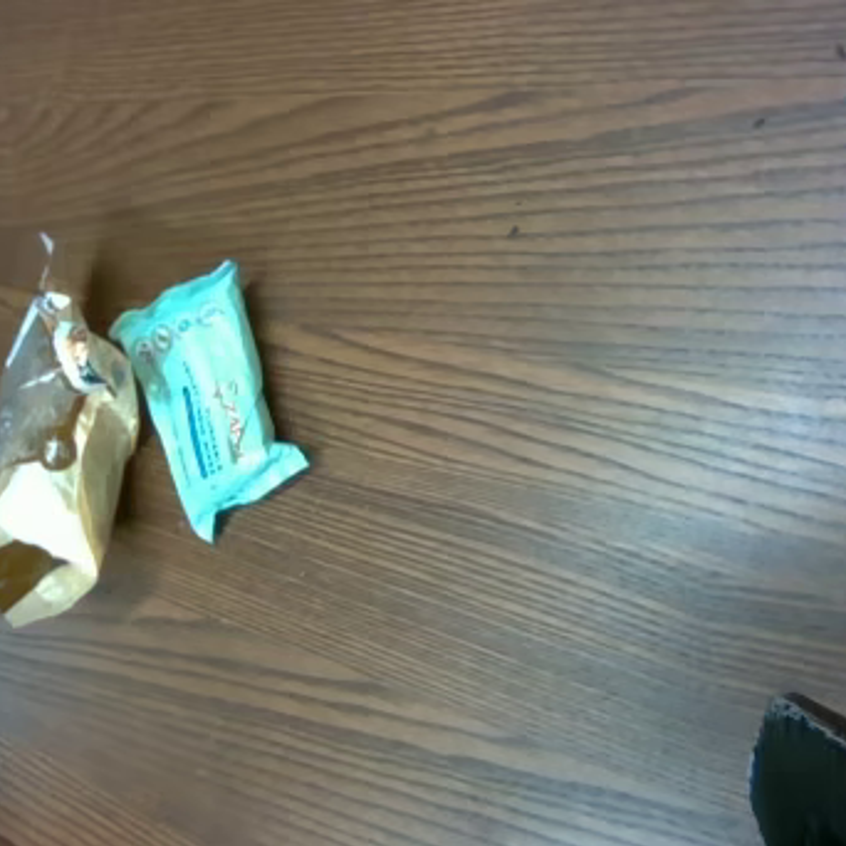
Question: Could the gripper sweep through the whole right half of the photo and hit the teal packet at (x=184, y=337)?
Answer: no

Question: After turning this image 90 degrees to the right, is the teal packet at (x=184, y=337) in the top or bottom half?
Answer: top

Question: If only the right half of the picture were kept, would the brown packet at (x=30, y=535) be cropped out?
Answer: yes

